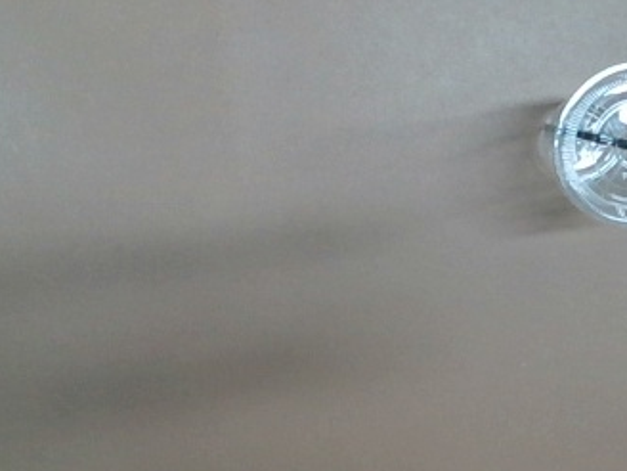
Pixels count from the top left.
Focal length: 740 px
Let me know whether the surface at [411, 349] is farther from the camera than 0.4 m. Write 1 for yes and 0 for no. 1
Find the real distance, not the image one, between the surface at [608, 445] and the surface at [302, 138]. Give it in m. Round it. Best guess: 0.36 m.
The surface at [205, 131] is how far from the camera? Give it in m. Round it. I'd estimate 0.60 m.
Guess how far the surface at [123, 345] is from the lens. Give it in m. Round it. 0.63 m.
